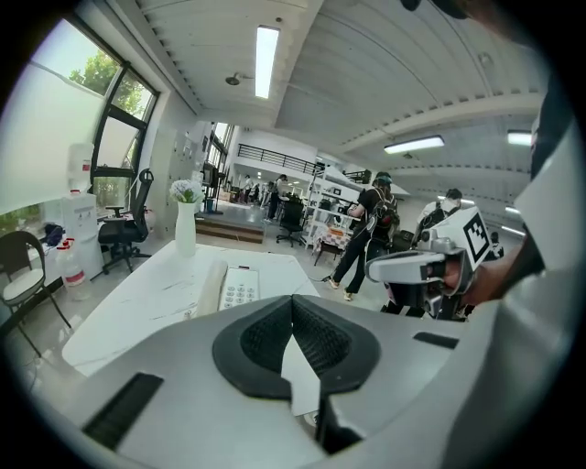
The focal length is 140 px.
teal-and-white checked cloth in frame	No
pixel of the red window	No red window visible
